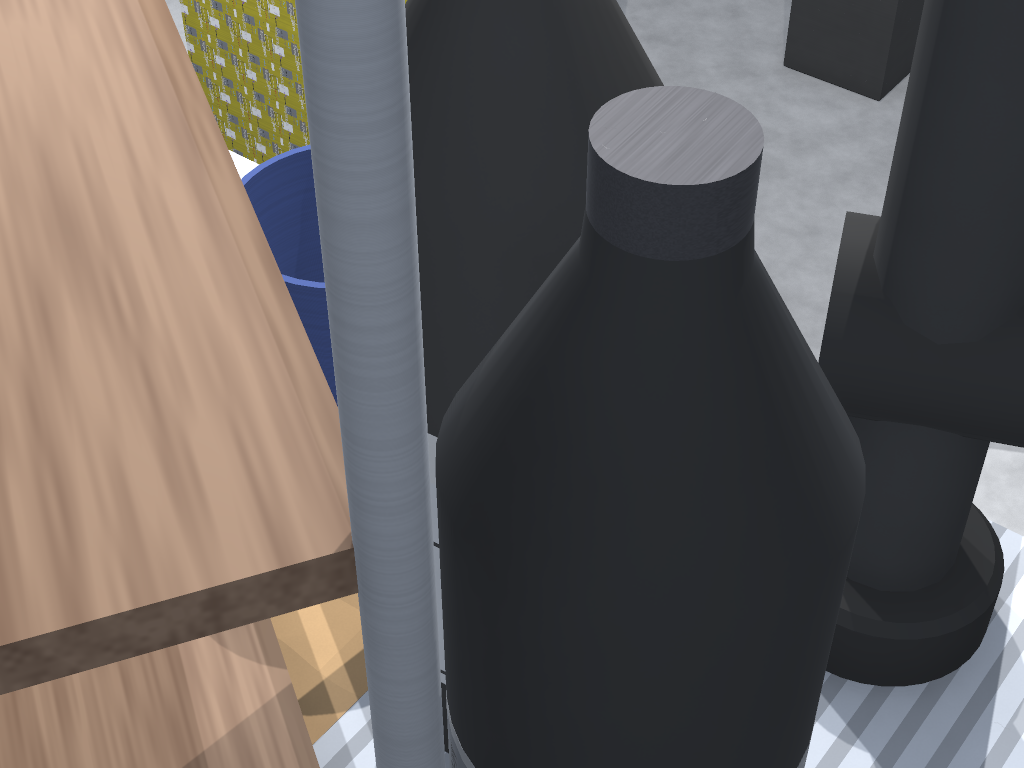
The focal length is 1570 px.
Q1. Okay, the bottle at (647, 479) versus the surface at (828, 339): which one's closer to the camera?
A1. the bottle at (647, 479)

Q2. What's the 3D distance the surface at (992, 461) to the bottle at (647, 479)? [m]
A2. 1.706 metres

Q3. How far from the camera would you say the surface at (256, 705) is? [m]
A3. 0.543 metres

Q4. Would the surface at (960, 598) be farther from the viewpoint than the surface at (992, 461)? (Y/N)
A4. N

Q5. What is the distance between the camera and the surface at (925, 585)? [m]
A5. 0.551 metres

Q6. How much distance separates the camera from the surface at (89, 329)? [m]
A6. 0.309 metres

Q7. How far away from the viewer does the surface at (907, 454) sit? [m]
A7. 0.505 metres

